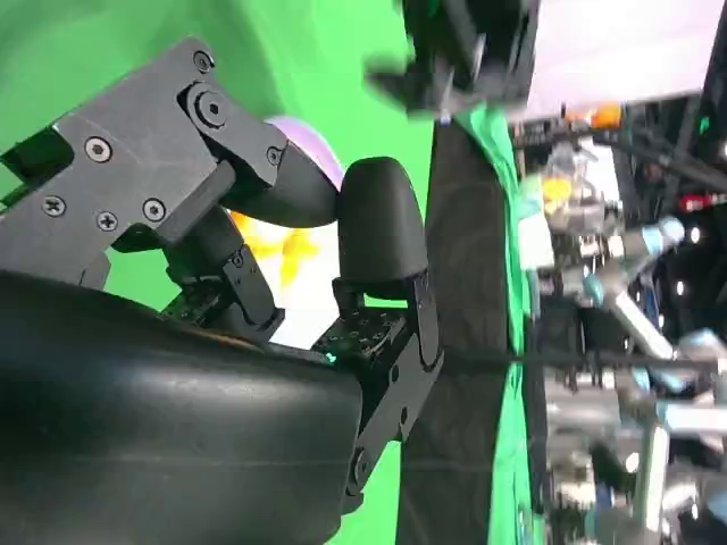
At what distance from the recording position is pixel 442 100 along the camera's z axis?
0.737 ft
